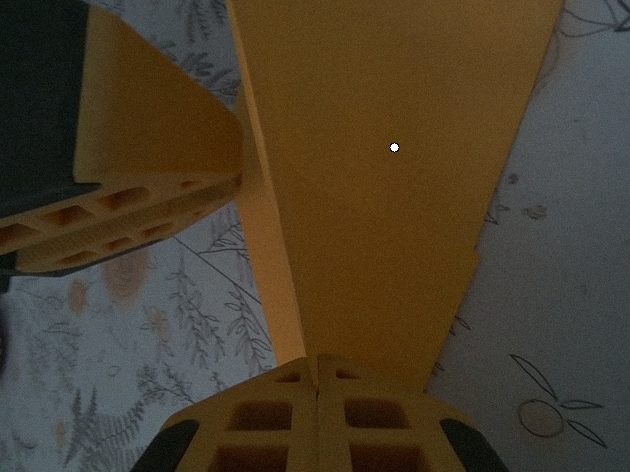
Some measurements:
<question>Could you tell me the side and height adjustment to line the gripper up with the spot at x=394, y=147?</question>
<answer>2.0 cm to the right and 4.8 cm up.</answer>
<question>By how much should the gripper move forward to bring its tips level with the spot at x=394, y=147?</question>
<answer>Around 3.1 cm forward.</answer>
